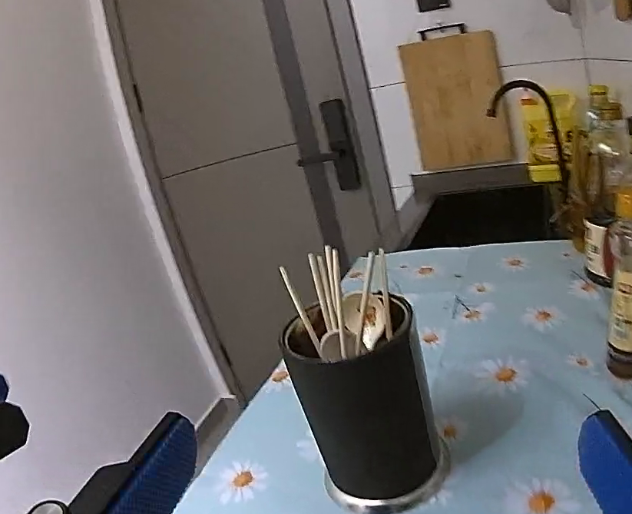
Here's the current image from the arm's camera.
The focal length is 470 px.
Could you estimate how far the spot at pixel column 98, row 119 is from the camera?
That's 1589 millimetres.
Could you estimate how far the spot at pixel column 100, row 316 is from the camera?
That's 1559 millimetres.
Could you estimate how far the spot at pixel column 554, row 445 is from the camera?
That's 364 millimetres.
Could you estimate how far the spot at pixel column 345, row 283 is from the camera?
That's 837 millimetres.
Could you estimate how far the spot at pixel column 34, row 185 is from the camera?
That's 1350 millimetres.
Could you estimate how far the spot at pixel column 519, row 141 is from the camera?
That's 1160 millimetres.
